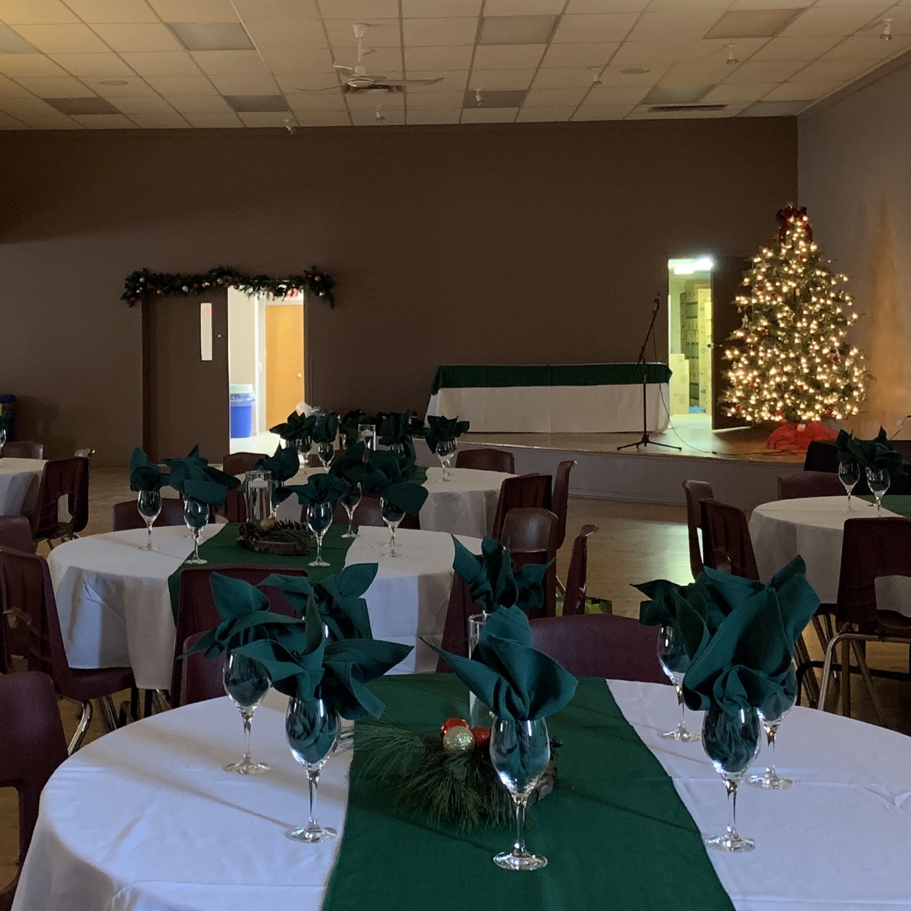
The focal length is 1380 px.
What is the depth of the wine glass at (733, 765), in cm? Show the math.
Edges: (738, 710), (731, 851)
Actual span: about 21.0 cm
Apparent span = sqrt((738 - 731)^2 + (851 - 710)^2) = 141 px
Distance = focal length * actual span / apparent span = 1380 * 21.0 / 141 = 205.5 cm
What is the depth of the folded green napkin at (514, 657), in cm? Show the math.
Edges: (484, 617), (559, 711)
Actual span: about 17.5 cm
Apparent span = sqrt((559 - 484)^2 + (711 - 617)^2) = 120 px
Distance = focal length * actual span / apparent span = 1380 * 17.5 / 120 = 201.2 cm
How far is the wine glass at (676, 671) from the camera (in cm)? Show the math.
Edges: (674, 625), (680, 741)
Actual span: about 21.2 cm
Apparent span = sqrt((680 - 674)^2 + (741 - 625)^2) = 116 px
Distance = focal length * actual span / apparent span = 1380 * 21.2 / 116 = 252.2 cm
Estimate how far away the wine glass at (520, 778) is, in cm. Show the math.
Edges: (519, 720), (519, 870)
Actual span: about 22.1 cm
Apparent span = 870 - 720 = 150 px
Distance = focal length * actual span / apparent span = 1380 * 22.1 / 150 = 203.3 cm
